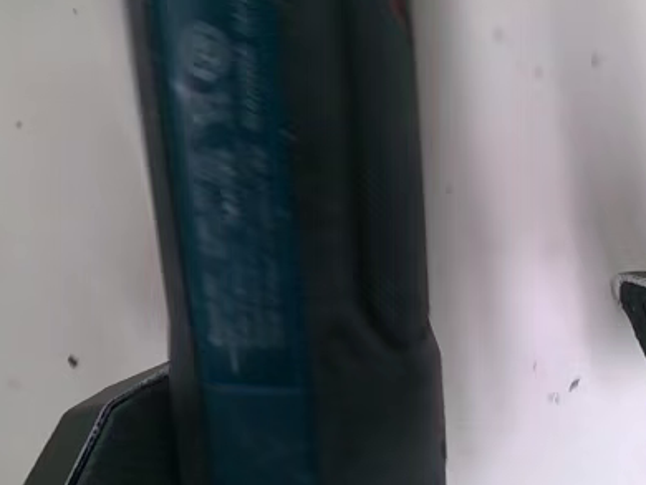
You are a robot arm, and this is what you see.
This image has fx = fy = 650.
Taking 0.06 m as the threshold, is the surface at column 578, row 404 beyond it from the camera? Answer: yes
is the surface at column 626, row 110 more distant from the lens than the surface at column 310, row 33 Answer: yes
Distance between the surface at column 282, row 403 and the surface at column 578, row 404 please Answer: 0.061 m
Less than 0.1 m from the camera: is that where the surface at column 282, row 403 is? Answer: yes
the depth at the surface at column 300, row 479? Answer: 0.073 m
